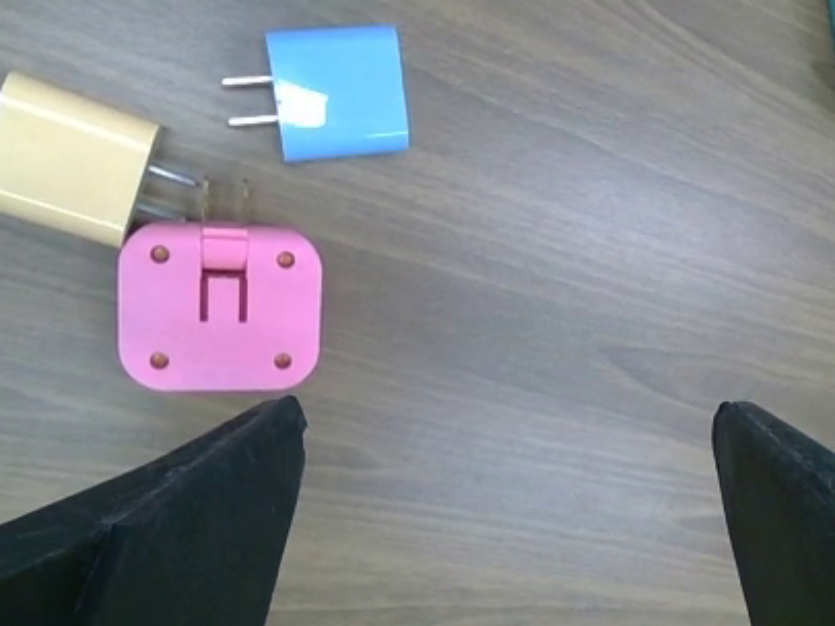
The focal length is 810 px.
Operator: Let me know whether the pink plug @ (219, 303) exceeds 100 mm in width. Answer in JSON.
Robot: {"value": false}
